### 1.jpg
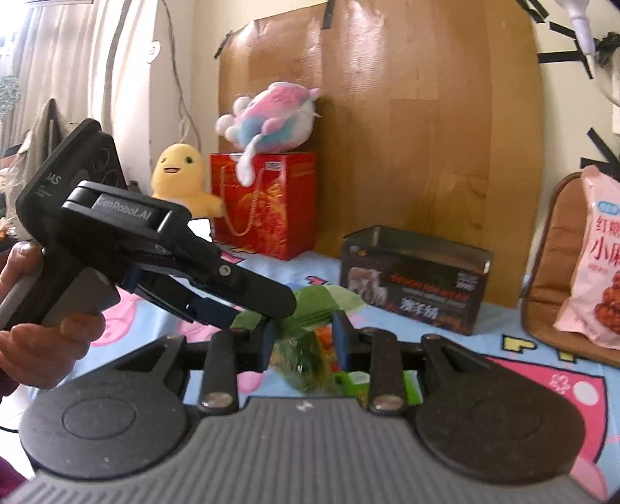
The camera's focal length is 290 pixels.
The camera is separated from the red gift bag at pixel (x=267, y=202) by 50.4 centimeters.
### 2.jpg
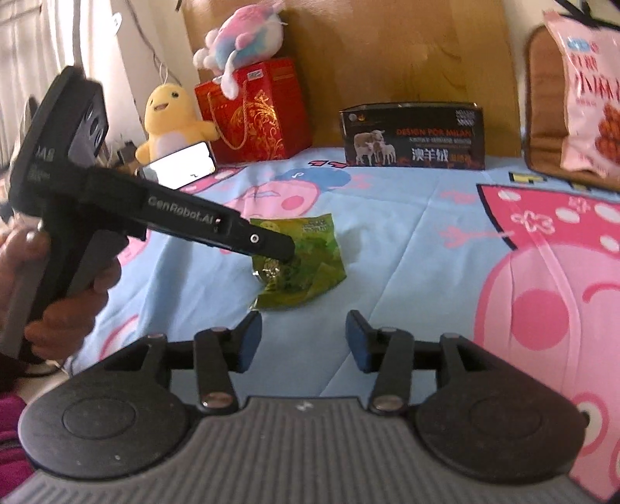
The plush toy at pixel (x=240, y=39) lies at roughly 38.0 centimeters from the camera.
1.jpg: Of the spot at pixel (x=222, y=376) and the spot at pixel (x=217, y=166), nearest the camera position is the spot at pixel (x=222, y=376).
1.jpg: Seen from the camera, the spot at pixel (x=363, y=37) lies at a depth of 41.1 centimeters.
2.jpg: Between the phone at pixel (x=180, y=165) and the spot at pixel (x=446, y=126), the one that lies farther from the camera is the phone at pixel (x=180, y=165).
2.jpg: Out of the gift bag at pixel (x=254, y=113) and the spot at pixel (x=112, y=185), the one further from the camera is the gift bag at pixel (x=254, y=113).
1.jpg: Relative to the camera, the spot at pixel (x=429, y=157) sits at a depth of 41.1 centimeters.
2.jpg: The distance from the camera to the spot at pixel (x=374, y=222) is 24.3 centimeters.
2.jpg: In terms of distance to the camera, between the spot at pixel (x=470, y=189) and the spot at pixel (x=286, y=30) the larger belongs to the spot at pixel (x=286, y=30).
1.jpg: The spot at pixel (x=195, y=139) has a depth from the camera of 77.0 centimeters.
